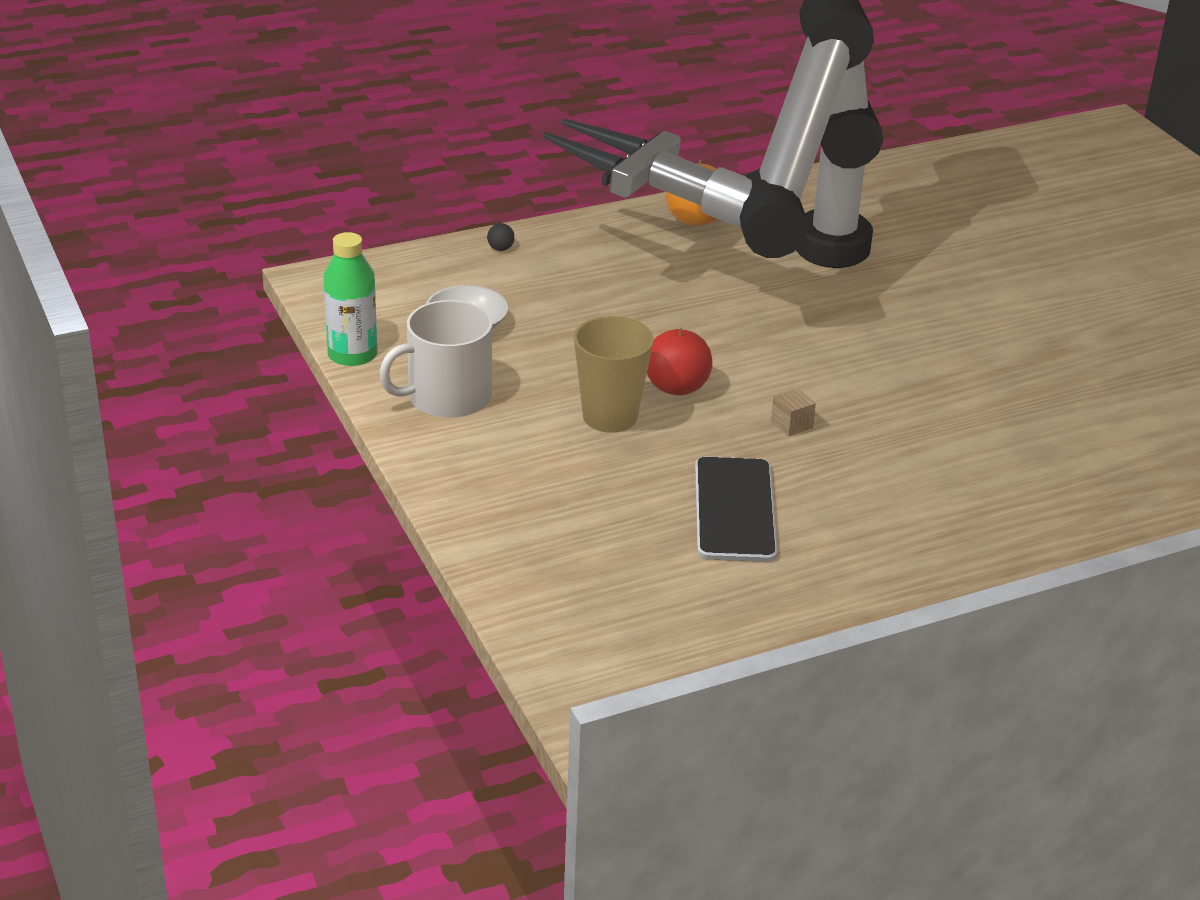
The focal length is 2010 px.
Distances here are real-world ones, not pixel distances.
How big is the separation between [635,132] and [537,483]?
7.242 feet

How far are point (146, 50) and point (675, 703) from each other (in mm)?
3101

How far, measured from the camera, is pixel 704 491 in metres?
1.972

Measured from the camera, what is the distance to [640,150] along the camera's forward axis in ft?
7.186

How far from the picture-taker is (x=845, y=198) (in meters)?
2.304

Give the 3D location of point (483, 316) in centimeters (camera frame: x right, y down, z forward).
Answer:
(-12.1, -13.8, 207.8)

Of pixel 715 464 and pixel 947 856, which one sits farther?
pixel 715 464

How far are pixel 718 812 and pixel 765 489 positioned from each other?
396mm

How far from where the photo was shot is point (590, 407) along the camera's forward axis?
6.718 ft

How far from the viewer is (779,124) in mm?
2157

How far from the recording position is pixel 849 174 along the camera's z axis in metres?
2.286

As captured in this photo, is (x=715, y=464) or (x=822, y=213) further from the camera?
(x=822, y=213)

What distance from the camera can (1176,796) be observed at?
198.3cm

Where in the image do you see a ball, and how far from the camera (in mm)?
(500, 237), 2325 mm

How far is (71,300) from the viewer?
3.954ft

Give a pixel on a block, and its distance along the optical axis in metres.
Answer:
[793,412], 2.049 metres

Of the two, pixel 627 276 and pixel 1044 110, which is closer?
pixel 627 276

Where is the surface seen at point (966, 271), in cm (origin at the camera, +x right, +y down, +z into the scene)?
(42.8, -20.9, 234.4)

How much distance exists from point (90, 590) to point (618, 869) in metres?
0.573
